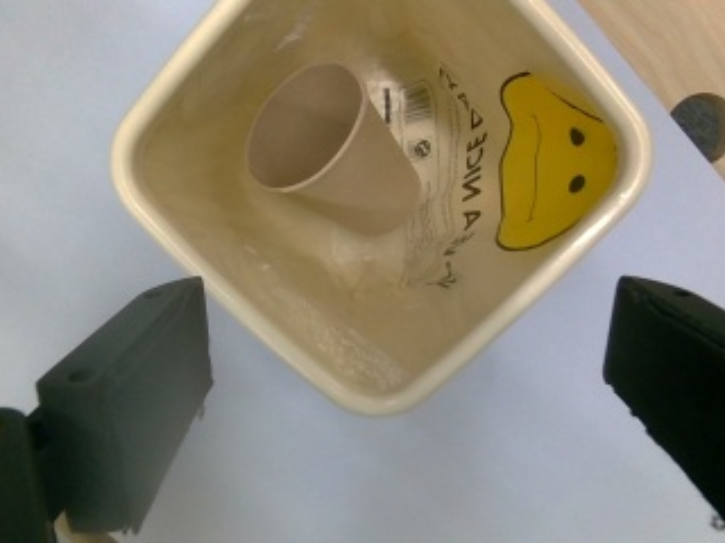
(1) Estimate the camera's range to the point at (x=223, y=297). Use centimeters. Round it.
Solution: 19 cm
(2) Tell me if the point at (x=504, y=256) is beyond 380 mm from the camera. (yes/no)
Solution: No
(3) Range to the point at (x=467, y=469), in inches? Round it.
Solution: 14 in
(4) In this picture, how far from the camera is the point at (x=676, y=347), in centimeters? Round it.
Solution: 8 cm
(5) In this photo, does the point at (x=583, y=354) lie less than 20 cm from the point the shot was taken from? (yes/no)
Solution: No
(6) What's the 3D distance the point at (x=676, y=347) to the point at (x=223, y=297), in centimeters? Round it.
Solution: 16 cm
